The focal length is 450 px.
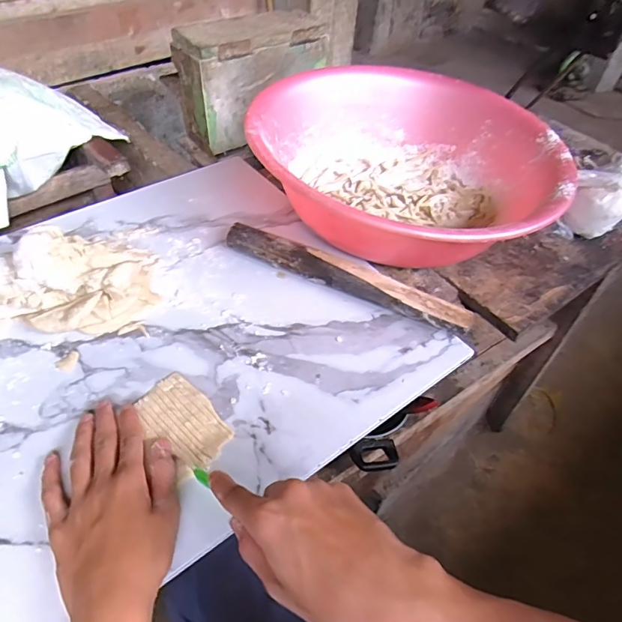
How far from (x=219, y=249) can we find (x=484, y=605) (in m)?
0.459

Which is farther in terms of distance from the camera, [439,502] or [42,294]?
[439,502]

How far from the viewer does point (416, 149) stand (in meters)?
0.749

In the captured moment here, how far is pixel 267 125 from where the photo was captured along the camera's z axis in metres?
0.591

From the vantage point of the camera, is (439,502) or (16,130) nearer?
(16,130)

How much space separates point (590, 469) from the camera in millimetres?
1302

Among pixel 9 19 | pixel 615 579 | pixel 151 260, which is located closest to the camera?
pixel 151 260

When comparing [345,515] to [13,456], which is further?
[13,456]

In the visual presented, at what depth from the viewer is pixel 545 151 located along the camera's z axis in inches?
23.59

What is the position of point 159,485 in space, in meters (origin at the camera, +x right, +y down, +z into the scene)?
(-0.121, 0.139, 0.355)

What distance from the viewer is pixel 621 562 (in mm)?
1169

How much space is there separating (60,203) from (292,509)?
1167mm

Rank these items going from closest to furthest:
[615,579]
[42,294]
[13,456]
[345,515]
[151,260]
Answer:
[345,515], [13,456], [42,294], [151,260], [615,579]

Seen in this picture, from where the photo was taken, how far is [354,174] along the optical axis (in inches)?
27.41

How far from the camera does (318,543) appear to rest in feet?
0.850

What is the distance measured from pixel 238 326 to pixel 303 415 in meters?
0.131

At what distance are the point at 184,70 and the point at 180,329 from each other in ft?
2.413

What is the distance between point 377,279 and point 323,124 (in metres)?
0.327

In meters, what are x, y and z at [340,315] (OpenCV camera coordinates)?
(0.034, 0.005, 0.511)

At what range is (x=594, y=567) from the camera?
3.794ft

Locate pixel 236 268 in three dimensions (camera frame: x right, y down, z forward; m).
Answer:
(-0.093, -0.053, 0.557)

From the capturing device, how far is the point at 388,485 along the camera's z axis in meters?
1.011

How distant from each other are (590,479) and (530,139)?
109.5cm
